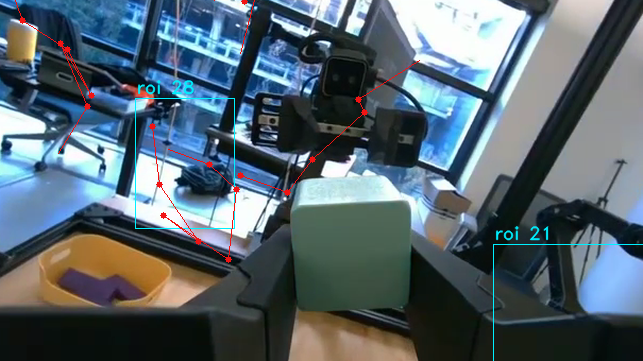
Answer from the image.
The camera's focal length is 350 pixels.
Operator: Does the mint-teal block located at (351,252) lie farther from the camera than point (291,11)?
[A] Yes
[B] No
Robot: B
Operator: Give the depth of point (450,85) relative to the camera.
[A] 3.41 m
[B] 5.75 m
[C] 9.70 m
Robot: A
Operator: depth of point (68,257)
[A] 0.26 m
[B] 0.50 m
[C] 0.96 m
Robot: B
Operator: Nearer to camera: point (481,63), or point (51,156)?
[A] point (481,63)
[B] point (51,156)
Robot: B
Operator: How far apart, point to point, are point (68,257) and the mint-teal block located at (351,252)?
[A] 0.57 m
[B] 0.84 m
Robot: A
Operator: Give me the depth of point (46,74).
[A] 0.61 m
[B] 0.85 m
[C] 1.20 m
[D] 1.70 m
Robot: D
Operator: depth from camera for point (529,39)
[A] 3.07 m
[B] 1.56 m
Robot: A
